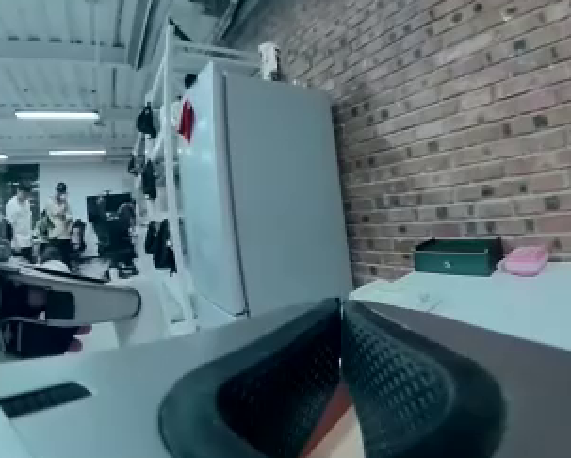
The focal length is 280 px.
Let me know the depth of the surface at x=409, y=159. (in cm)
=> I'd estimate 99.9 centimetres.
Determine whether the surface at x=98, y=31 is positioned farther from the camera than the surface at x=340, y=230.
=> Yes
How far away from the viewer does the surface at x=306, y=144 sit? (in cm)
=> Depth: 114.8 centimetres.
